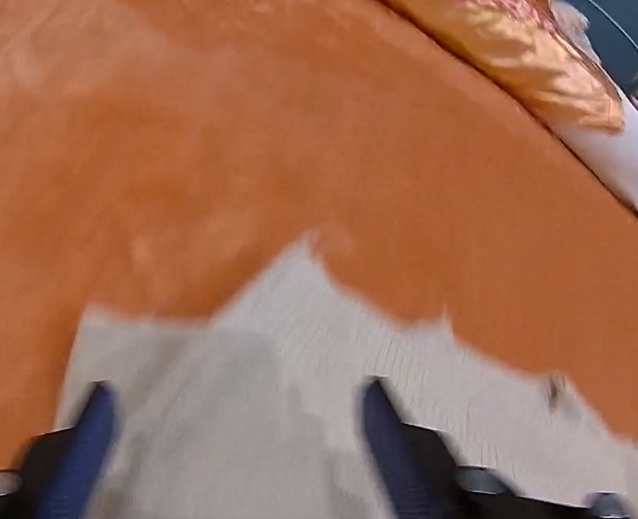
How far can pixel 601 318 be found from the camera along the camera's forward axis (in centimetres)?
48.7

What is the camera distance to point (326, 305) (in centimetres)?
26.1

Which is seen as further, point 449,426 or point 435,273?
point 435,273

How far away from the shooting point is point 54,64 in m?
0.27

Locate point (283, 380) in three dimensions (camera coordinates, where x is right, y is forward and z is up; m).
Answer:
(-0.016, 0.219, -0.058)

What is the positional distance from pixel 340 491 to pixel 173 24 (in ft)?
1.30

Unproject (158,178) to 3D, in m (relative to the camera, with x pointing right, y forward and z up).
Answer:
(-0.095, 0.265, 0.049)

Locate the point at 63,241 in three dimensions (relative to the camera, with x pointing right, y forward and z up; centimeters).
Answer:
(-12.6, 20.9, 1.0)

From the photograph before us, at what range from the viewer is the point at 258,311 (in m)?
0.23

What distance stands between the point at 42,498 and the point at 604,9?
81.61 inches

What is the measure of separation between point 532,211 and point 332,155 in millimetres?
300

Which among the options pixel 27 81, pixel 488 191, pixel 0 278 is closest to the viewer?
pixel 0 278

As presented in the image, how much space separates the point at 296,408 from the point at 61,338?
11.3 centimetres

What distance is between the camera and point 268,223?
0.959 ft

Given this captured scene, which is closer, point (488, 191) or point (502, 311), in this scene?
point (502, 311)

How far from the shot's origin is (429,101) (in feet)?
1.85

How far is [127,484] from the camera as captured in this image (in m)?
0.15

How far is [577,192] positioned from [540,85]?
22.7 cm

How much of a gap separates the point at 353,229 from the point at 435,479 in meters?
0.26

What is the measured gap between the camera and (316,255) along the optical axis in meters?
0.30

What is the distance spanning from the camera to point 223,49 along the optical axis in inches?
15.51

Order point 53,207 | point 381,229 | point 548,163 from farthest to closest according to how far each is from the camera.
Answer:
1. point 548,163
2. point 381,229
3. point 53,207

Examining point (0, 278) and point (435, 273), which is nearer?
point (0, 278)
